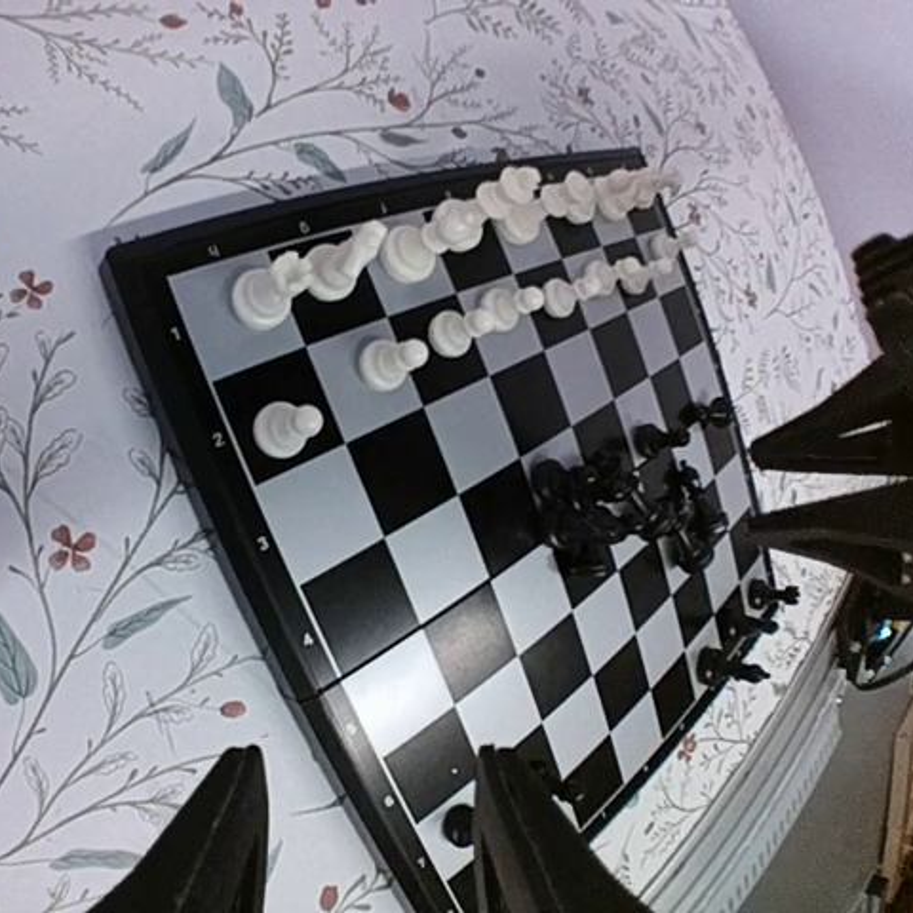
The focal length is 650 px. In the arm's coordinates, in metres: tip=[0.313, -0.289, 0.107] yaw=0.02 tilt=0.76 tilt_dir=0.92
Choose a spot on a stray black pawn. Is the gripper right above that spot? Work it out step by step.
Stray black pawn: at (761, 594)
Going straight down, the gripper lands at: (195, 659)
Gap right in the picture ≈ 0.295 m
Gap up in the picture ≈ -0.003 m
Picture right, in the arm's axes = (cos(yaw), sin(yaw)) = (cos(0.02), sin(0.02)) = (1.000, 0.020)
Picture up, in the arm's axes = (-sin(yaw), cos(yaw)) = (-0.020, 1.000)
Move = gap right · picture right + gap up · picture up = 0.295 · (1.000, 0.020) + (-0.003) · (-0.020, 1.000) = (0.295, 0.003) m
New position = tip + move = (0.313, -0.289) + (0.295, 0.003) = (0.608, -0.286) m
Length of the move = √(0.295² + 0.003²) = 0.295 m
Lined up (within 0.02 m)? 0.295 ≥ 0.02, so no
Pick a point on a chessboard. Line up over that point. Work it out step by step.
Chessboard: at (427, 636)
Going straight down, the gripper lands at: (195, 659)
Gap right in the picture ≈ 0.072 m
Gap up in the picture ≈ 0.005 m
Picture right, in the arm's axes = (cos(yaw), sin(yaw)) = (cos(0.02), sin(0.02)) = (1.000, 0.020)
Picture up, in the arm's axes = (-sin(yaw), cos(yaw)) = (-0.020, 1.000)
Move = gap right · picture right + gap up · picture up = 0.072 · (1.000, 0.020) + 0.005 · (-0.020, 1.000) = (0.072, 0.006) m
New position = tip + move = (0.313, -0.289) + (0.072, 0.006) = (0.385, -0.283) m
Length of the move = √(0.072² + 0.006²) = 0.072 m
Lined up before moving (within 0.02 m)? 0.072 ≥ 0.02, so no
